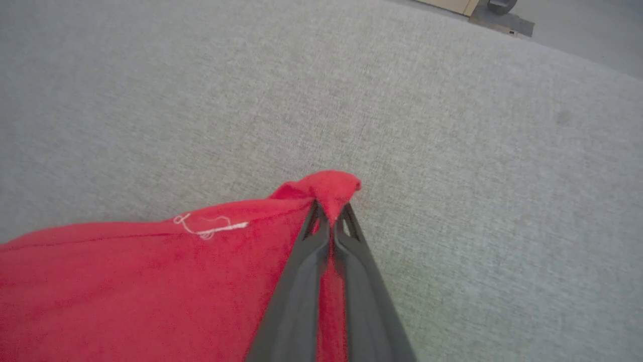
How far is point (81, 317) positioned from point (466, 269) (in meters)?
0.186

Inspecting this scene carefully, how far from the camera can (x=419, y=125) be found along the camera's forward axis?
144 mm

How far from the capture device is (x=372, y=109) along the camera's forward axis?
147 mm

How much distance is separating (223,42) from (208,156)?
8.1 cm

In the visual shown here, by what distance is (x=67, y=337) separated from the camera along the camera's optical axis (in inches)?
4.26

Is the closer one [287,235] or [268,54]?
[287,235]

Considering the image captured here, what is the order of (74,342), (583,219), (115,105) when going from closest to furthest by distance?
(74,342) < (583,219) < (115,105)

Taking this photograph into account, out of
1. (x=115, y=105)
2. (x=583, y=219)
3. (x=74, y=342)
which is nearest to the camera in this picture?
(x=74, y=342)

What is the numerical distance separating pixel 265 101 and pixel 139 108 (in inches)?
3.08

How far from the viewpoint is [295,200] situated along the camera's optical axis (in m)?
0.115

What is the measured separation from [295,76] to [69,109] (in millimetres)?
146

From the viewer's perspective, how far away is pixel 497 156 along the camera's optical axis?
0.454 ft

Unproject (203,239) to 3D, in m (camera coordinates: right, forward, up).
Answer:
(-0.057, 0.118, -0.028)

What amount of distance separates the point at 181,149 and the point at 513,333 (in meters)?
0.195

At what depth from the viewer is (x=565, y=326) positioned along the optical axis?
0.375 ft

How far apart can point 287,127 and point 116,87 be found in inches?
4.59

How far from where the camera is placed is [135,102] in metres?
0.152

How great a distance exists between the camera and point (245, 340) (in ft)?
0.350

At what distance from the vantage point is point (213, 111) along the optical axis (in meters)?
0.148

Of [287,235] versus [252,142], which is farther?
[252,142]

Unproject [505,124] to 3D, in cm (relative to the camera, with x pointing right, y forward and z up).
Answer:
(10.6, 14.4, 3.3)

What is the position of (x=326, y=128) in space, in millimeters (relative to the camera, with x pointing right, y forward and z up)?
(2, 144, 30)
